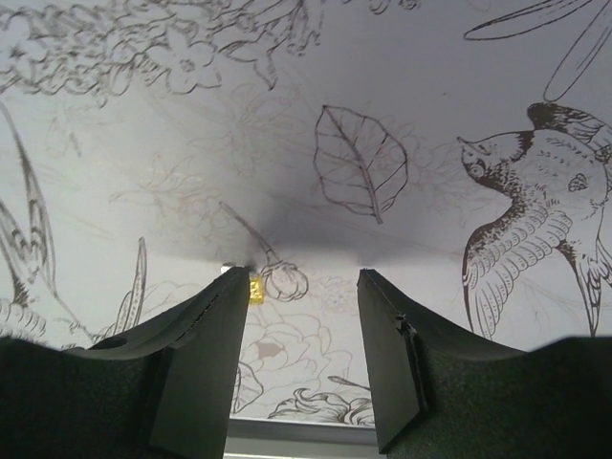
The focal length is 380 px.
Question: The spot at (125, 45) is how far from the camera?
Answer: about 115 millimeters

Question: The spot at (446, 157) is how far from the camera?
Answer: about 137 millimeters

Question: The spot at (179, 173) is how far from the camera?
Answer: about 136 millimeters

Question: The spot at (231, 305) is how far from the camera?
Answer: about 115 millimeters

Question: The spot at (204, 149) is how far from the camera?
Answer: about 132 millimeters

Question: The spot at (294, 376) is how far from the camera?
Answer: about 193 millimeters

